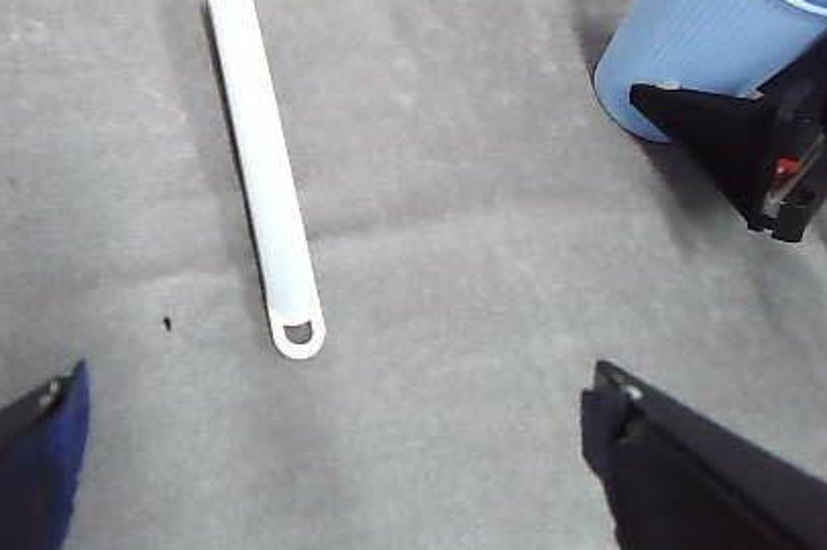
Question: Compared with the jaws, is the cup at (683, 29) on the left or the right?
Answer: right

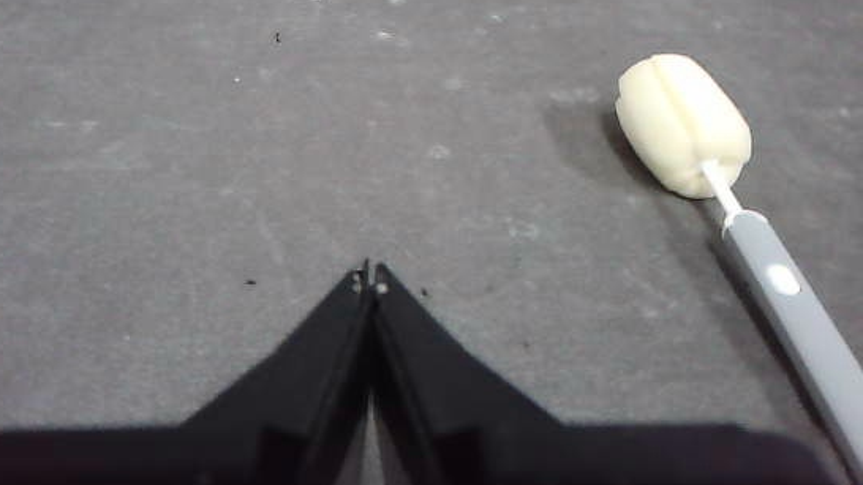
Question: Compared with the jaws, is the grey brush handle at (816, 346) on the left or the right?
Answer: right

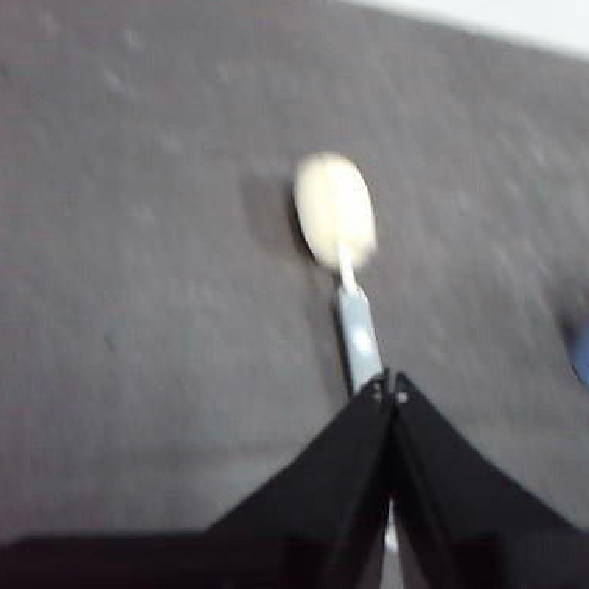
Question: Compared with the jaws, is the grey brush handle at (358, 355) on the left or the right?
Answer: left

